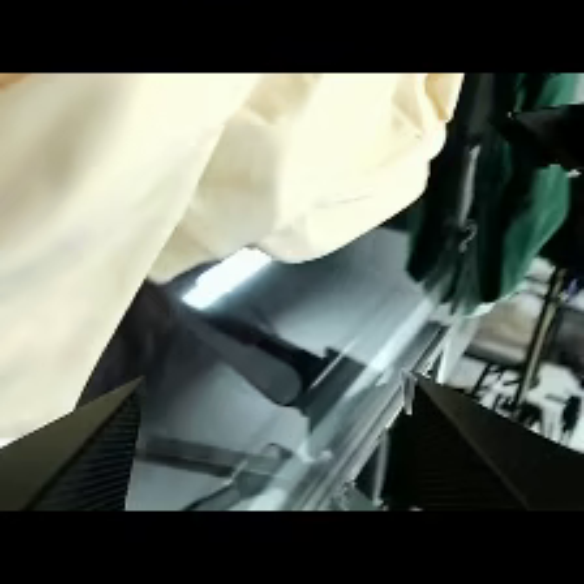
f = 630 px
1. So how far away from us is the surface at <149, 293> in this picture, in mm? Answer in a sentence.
From the lens, the surface at <149, 293> is about 290 mm away.
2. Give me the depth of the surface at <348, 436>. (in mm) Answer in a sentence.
The estimated depth of the surface at <348, 436> from the camera is 633 mm.
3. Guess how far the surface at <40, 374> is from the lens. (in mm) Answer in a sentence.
The surface at <40, 374> is at a depth of 240 mm.
